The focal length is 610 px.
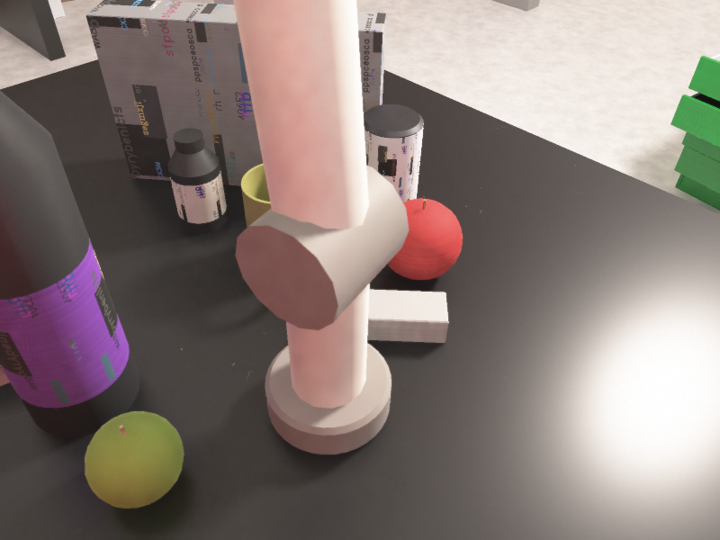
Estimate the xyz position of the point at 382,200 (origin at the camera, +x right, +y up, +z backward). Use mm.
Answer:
(14, 44, -381)

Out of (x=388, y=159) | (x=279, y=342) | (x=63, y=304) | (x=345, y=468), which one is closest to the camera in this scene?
(x=63, y=304)

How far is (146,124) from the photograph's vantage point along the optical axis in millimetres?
698

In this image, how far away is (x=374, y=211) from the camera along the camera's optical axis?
0.375 meters

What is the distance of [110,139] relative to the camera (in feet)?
2.683

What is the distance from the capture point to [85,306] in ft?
1.381

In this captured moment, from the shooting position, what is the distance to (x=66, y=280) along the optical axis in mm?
397

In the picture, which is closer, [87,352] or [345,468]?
[87,352]

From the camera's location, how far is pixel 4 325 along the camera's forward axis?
0.395m

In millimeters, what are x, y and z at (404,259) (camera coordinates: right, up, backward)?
(43, 10, -582)

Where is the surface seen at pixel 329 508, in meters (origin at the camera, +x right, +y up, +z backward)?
(-0.022, -0.174, -0.444)

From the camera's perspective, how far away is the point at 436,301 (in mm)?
562

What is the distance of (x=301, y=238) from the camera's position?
1.115 feet

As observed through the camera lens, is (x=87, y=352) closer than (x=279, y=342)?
Yes

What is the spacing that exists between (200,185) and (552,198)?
41.3cm

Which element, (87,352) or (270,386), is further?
(270,386)

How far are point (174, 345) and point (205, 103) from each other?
0.913ft

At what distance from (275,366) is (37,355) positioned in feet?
0.568

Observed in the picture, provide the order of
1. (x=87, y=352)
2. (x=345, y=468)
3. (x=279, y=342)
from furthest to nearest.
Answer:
1. (x=279, y=342)
2. (x=345, y=468)
3. (x=87, y=352)

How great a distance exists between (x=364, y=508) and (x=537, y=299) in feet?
0.919

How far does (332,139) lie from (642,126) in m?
2.400

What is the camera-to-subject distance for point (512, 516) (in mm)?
442

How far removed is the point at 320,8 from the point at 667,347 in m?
0.460
